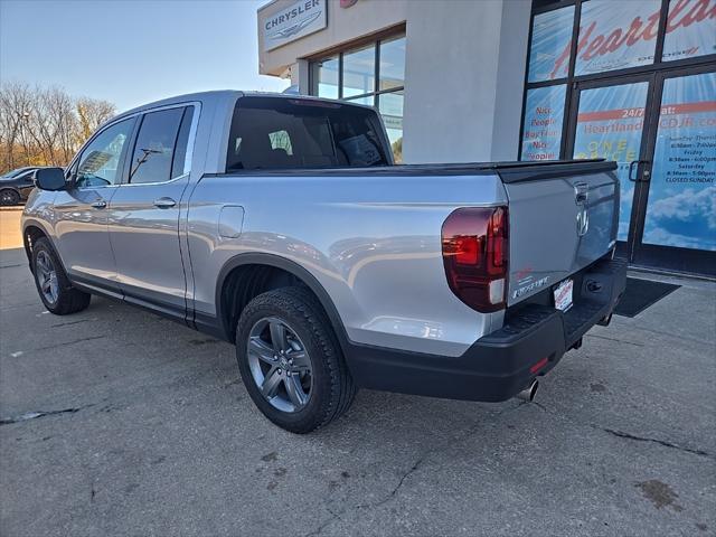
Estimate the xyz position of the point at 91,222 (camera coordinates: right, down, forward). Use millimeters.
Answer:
(-2168, -377, 3938)

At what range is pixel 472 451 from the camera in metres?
2.55

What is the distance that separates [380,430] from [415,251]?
127 cm

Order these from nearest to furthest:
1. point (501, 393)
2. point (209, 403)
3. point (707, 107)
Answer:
point (501, 393)
point (209, 403)
point (707, 107)

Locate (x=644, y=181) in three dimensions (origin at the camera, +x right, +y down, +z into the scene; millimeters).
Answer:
(3860, -1166, 6520)

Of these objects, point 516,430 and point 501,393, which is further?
point 516,430

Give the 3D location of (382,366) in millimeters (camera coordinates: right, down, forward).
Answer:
(108, 441, 2184)

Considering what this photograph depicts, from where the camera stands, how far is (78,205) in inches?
160

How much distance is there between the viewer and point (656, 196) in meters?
6.46

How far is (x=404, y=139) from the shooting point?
29.5ft

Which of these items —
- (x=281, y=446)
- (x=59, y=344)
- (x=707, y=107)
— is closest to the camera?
(x=281, y=446)

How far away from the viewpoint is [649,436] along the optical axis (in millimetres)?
2656

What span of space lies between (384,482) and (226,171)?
1.99 m

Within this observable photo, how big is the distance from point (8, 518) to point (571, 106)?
25.5 feet

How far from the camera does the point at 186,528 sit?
2.03 m

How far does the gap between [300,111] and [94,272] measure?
2237mm

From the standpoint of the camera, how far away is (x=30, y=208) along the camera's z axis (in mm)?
4824

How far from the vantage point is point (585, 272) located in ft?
9.40

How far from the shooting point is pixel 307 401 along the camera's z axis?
2566 mm

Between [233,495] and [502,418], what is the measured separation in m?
1.57

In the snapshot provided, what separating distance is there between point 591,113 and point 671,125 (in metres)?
1.11

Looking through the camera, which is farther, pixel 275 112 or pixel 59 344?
pixel 59 344

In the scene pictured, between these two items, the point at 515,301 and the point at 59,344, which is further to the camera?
the point at 59,344
